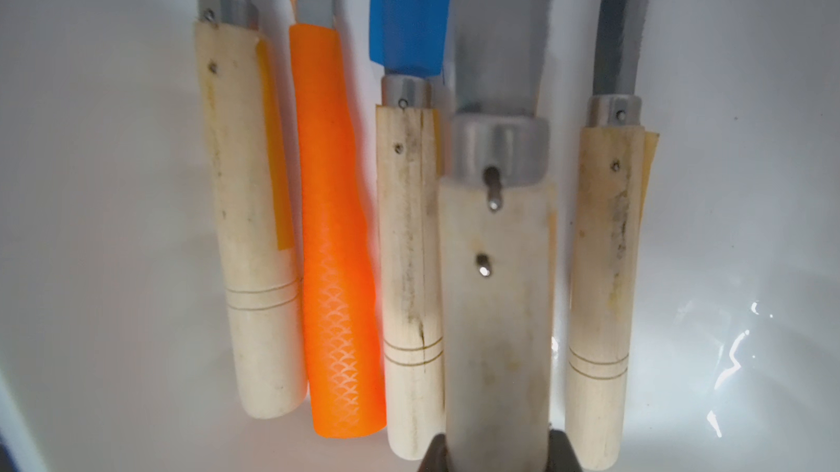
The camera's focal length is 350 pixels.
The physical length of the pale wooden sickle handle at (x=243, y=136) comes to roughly 12.9 centimetres.
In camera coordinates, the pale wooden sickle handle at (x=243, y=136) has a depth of 11.3 centimetres.
